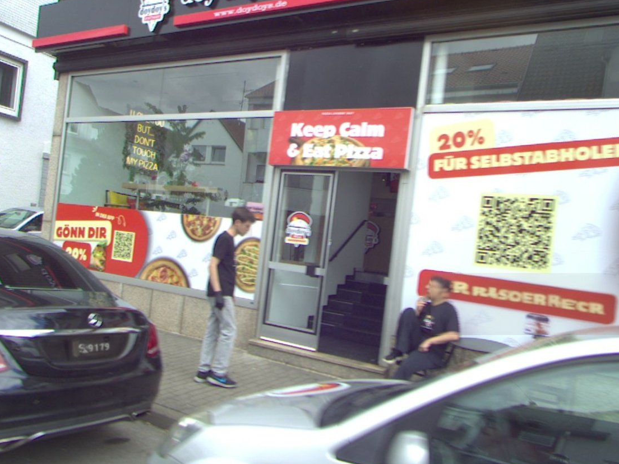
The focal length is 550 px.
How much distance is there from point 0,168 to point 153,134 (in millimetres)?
6420

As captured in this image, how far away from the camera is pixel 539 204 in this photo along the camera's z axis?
5518 mm

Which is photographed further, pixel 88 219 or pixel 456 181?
pixel 88 219

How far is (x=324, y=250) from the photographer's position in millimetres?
6641

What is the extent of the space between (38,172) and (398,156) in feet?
41.5

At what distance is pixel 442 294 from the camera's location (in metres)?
5.53

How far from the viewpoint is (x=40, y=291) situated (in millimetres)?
3478

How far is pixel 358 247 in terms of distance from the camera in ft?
30.7

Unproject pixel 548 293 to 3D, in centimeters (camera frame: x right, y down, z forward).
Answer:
(231, 58, 544)

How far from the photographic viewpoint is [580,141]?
5433 millimetres

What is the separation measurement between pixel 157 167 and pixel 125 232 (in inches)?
110

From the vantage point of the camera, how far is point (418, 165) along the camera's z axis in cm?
618

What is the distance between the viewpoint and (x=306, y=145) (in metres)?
6.68

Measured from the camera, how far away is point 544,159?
18.2 ft

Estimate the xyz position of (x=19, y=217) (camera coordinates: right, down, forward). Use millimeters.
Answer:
(-8026, -381, 15037)

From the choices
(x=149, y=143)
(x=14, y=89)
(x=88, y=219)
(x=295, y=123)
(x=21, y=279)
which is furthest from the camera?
(x=14, y=89)

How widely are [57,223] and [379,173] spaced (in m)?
5.74

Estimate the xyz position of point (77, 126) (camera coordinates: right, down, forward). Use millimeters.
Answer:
(-3969, -1732, 9378)

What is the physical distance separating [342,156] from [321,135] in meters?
0.39

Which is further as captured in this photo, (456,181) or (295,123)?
(295,123)

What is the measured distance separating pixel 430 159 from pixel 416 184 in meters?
0.29

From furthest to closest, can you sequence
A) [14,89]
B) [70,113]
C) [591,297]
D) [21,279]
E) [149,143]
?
[14,89], [149,143], [70,113], [591,297], [21,279]
